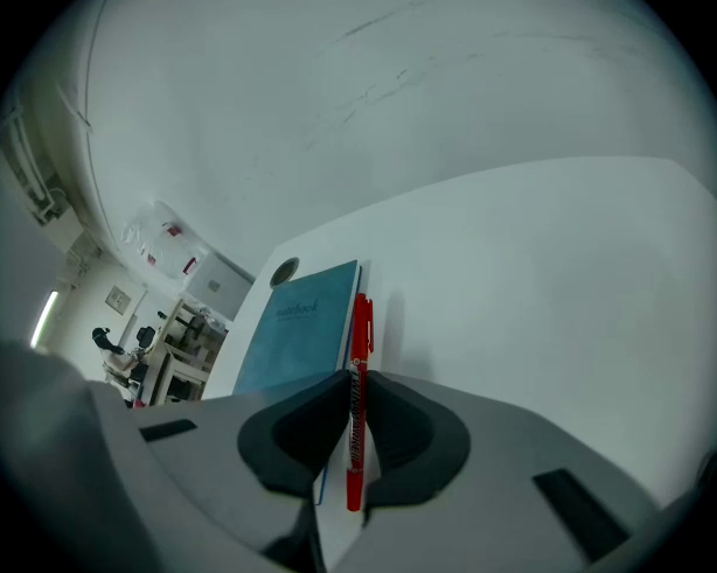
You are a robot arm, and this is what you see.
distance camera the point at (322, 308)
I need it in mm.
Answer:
About 174 millimetres
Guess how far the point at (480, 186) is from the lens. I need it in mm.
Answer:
About 184 millimetres
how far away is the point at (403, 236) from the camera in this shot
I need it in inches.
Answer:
About 7.8 inches
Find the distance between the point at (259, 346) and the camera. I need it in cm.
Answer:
About 19.2 centimetres
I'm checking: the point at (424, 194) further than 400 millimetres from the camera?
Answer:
No
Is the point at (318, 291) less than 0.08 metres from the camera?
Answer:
No
